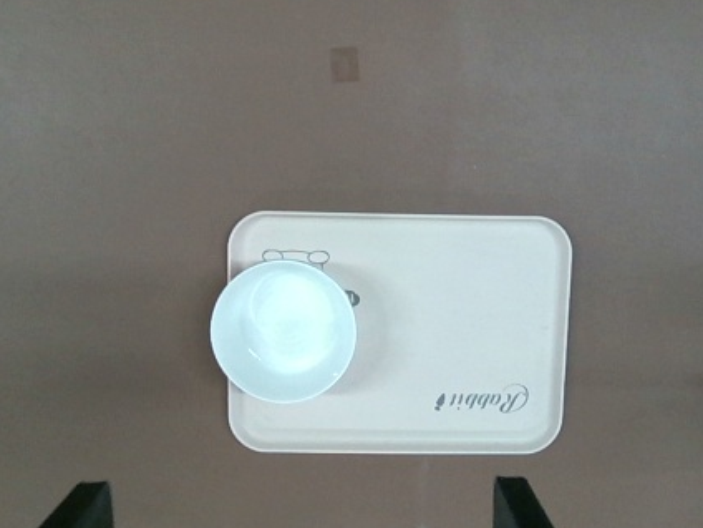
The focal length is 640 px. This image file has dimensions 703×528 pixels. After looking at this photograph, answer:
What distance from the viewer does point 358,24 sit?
0.55m

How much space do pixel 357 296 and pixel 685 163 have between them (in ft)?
1.04

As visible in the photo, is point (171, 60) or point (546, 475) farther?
point (546, 475)

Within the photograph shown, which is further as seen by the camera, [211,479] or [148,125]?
[211,479]

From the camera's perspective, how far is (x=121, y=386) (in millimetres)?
588

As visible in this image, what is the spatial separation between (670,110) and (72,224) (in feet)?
1.78

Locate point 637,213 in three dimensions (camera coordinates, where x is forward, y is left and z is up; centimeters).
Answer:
(58.0, -25.8, 4.6)

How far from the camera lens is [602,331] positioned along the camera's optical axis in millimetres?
594

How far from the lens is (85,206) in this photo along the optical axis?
0.57 metres

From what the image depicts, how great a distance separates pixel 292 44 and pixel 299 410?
12.93 inches

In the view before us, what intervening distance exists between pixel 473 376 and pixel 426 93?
0.26 metres

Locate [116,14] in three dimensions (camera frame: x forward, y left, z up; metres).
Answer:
(0.544, 0.202, 0.215)

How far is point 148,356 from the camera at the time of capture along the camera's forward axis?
0.58 metres

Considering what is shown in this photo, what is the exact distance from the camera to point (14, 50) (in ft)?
1.79

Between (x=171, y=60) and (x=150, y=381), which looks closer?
(x=171, y=60)

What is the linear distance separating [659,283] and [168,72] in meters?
0.48

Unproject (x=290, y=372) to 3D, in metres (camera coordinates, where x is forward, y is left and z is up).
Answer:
(0.567, 0.053, -0.095)

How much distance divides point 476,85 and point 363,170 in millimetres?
123

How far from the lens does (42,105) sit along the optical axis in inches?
21.77

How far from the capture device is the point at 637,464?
0.61 m

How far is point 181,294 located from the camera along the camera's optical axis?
57.9 centimetres
